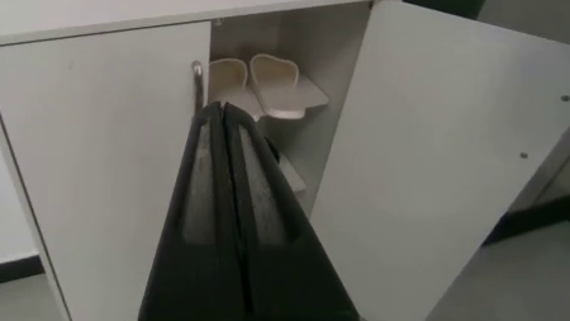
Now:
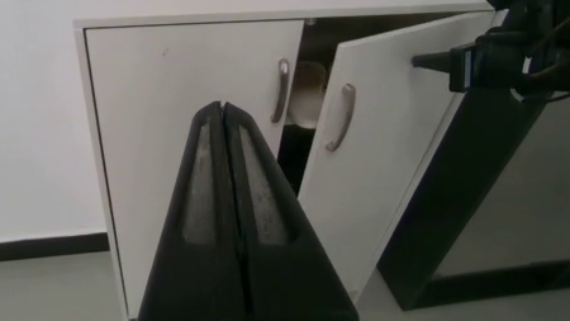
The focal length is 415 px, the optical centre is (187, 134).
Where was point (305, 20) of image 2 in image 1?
[213, 21]
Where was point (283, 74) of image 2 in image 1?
[197, 75]
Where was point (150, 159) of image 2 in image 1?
[73, 175]
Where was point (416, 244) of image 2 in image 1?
hidden
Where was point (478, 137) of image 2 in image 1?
hidden
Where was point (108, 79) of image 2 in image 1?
[13, 98]
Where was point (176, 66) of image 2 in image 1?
[86, 78]
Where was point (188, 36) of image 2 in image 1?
[93, 46]
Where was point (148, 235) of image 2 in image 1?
[84, 252]
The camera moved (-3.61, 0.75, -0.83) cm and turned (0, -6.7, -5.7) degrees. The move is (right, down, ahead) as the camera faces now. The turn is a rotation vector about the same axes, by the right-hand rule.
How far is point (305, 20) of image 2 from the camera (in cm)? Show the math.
In image 1: (213, 21)
Lens distortion: small
Without the rotation = (213, 21) rotated by (0, 6.7, 5.7) degrees = (274, 25)
Shift in x = 274 - 305 = -31 px
Pixels from centre = 274 - 187 = 87 px
Depth = (focal length * move right - pixels from centre * move ahead) / shift = (415 * (-3.61) - 87 * (-0.83)) / (-31) = (-1498.15 - (-72.21)) / (-31) = -1425.94 / (-31) = 46.0 cm
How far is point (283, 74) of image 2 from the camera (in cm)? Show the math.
In image 1: (197, 75)
Lens distortion: small
Without the rotation = (197, 75) rotated by (0, 6.7, 5.7) degrees = (252, 78)
Shift in x = 252 - 283 = -31 px
Pixels from centre = 252 - 187 = 65 px
Depth = (focal length * move right - pixels from centre * move ahead) / shift = (415 * (-3.61) - 65 * (-0.83)) / (-31) = (-1498.15 - (-53.95)) / (-31) = -1444.2 / (-31) = 46.6 cm
